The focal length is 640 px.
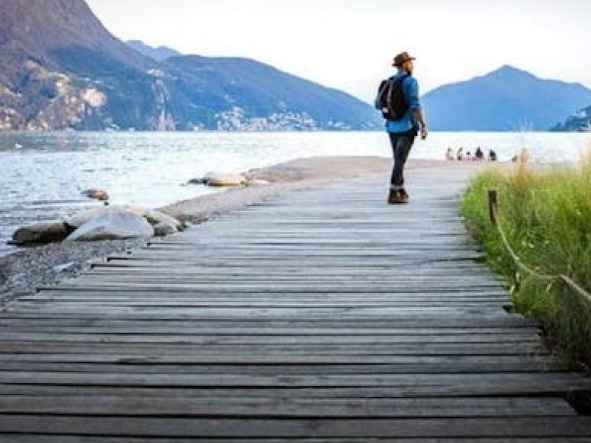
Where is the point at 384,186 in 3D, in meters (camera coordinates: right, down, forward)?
(1.92, -0.75, 13.70)

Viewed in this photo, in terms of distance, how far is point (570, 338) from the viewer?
3048mm

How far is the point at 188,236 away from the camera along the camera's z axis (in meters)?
7.08

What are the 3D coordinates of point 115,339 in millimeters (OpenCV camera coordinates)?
(-927, 612, 3407)

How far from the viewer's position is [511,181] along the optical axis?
8033 mm

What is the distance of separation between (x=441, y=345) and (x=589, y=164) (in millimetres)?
4737

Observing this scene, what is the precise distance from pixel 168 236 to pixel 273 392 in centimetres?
472

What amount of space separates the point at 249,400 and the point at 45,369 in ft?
3.34

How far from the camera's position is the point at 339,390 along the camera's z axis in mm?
2641

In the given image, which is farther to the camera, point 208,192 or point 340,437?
point 208,192

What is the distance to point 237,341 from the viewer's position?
335 centimetres

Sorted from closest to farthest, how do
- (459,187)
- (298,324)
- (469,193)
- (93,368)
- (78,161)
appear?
(93,368)
(298,324)
(469,193)
(459,187)
(78,161)

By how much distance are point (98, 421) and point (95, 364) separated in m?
0.64

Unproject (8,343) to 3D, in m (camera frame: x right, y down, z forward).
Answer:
(-1.44, 0.62, 3.35)

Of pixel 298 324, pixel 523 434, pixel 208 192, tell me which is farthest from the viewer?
pixel 208 192

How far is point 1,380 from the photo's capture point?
2838 mm

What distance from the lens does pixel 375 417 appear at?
2.38 meters

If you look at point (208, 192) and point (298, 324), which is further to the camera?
point (208, 192)

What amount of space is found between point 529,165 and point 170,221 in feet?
18.4

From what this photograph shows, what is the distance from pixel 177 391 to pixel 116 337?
0.89 m

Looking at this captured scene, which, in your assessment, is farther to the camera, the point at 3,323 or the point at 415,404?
the point at 3,323

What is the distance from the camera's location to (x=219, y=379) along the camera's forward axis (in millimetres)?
2794

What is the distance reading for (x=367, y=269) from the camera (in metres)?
5.19
